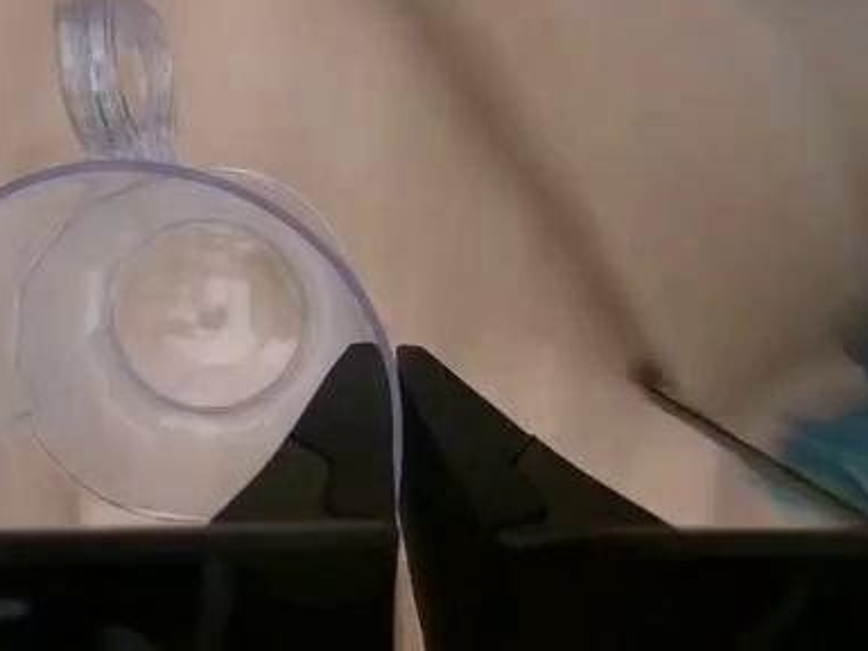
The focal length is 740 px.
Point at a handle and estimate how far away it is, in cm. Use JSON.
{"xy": [116, 64], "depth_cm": 27.3}
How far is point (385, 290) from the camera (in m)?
0.30
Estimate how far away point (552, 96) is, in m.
0.25
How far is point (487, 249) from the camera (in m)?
0.30
